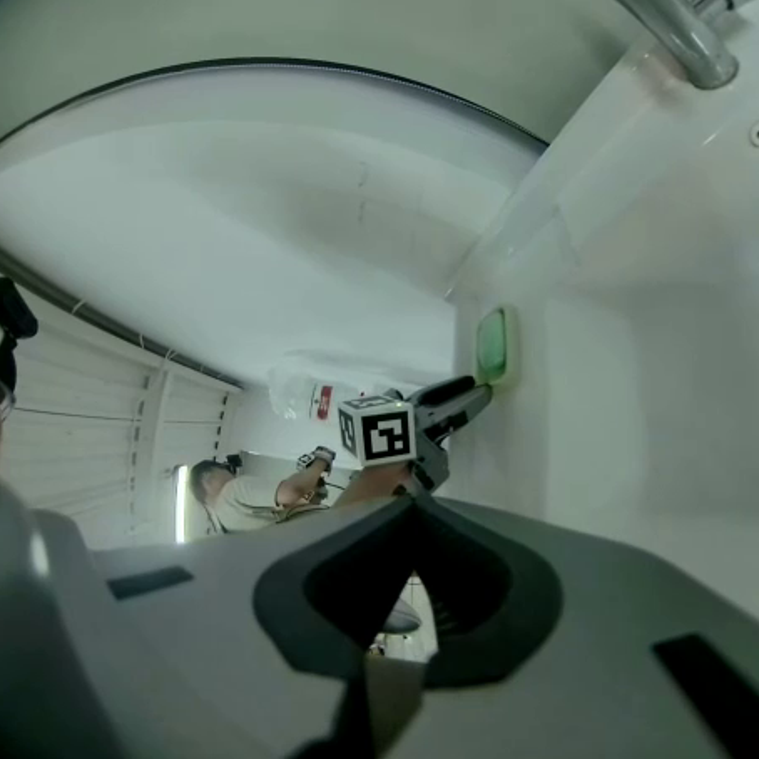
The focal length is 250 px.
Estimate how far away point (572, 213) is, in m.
0.23
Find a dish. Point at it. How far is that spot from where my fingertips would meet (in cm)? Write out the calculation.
Where the fingertips would meet: at (392, 490), depth ≈ 10.7 cm
Dish: at (490, 346), depth ≈ 36.6 cm
Forward = object depth - fingertip depth = 36.6 - 10.7 = 25.9 cm
Right of the fingertips ≈ 13.1 cm
Down from the fingertips ≈ -9.0 cm
Straight-line distance = √(forward² + right² + down²) = √(25.9² + 13.1² + (-9.0)²) = 30.4 cm
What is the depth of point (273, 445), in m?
2.94
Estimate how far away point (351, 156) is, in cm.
24.9
